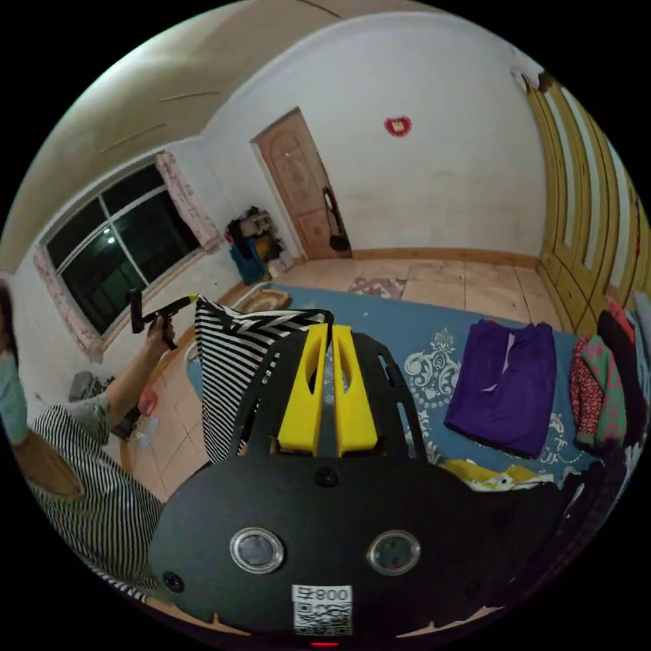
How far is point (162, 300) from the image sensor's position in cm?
260.1

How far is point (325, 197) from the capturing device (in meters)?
2.452

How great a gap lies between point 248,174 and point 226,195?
74.7 centimetres

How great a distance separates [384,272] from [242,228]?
8.204 feet

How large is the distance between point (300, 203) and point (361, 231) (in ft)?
3.832

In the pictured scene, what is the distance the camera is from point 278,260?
3.355 meters

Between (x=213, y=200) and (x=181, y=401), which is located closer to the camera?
(x=181, y=401)

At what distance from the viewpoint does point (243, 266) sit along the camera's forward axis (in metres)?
3.321

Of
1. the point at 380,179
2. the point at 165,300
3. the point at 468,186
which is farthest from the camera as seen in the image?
the point at 165,300

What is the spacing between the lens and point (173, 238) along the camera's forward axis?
104.96 inches

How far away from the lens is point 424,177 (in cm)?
158.9

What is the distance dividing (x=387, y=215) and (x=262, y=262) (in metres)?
2.269

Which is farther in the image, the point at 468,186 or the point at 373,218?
the point at 373,218

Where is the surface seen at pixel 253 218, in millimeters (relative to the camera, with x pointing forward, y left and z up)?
(2789, 1211, 1943)

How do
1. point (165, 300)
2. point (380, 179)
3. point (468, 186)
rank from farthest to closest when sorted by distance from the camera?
point (165, 300) > point (380, 179) > point (468, 186)

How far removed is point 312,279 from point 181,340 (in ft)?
8.646

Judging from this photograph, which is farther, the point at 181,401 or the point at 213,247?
the point at 213,247

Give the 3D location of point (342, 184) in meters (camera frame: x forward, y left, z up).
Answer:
(2.181, -0.245, 2.038)

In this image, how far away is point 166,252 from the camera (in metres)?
2.646

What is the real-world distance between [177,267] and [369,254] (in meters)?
3.443

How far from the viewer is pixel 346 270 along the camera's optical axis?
2735 mm

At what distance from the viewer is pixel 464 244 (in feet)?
6.101

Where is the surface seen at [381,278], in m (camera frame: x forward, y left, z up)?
(2.283, -0.708, 0.677)
